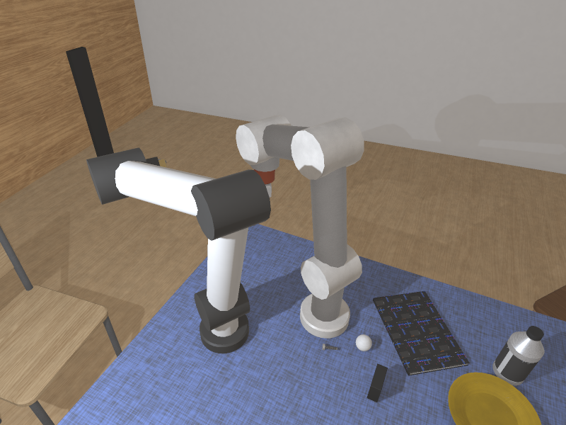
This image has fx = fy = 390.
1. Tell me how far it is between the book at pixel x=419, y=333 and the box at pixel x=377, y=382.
221 mm
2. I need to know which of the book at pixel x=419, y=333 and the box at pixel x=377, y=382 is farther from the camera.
the book
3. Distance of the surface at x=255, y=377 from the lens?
910 mm
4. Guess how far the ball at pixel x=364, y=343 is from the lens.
951 mm
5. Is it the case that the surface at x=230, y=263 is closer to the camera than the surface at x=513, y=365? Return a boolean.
true
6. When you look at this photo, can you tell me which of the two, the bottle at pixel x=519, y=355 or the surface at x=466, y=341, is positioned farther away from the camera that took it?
the surface at x=466, y=341
